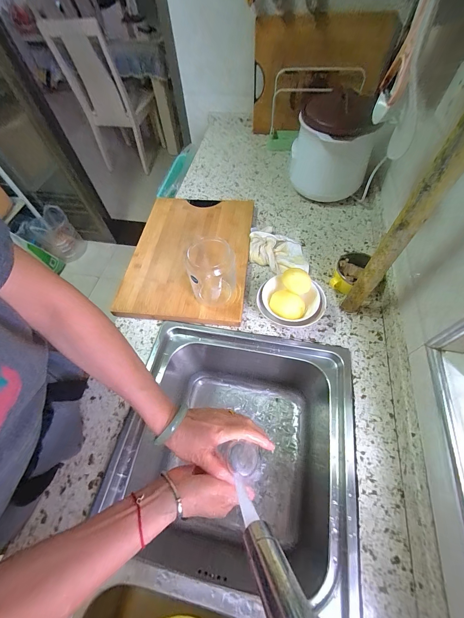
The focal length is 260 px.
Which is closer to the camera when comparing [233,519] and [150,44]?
[233,519]

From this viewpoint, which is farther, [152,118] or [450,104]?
[152,118]

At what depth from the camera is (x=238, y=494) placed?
34.7cm

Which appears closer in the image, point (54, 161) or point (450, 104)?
point (450, 104)

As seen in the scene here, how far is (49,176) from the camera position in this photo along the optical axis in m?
1.446

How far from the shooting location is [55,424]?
1.201ft

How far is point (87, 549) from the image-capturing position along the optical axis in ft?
0.847

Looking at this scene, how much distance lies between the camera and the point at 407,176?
59.3cm

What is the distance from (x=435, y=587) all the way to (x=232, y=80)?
133.5cm

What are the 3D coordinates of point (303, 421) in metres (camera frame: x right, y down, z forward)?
(0.175, 0.276, 0.629)

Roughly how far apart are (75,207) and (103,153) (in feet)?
3.660

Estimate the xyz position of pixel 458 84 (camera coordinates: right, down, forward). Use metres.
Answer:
(0.370, -0.368, 0.419)

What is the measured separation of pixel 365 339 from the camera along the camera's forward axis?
0.531m

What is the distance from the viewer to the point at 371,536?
0.373 metres

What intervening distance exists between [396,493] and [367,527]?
6.8 cm

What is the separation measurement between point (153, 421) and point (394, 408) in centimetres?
40.8

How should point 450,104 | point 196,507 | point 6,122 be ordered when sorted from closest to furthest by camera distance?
point 196,507
point 450,104
point 6,122

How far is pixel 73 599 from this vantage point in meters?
0.236

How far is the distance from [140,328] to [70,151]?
4.141ft

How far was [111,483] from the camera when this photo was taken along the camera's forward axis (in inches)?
16.74

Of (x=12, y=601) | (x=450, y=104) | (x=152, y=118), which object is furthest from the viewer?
(x=152, y=118)

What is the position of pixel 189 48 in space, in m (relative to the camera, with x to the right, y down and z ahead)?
(-0.151, -0.928, 0.911)

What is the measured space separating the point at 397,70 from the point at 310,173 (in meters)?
0.340
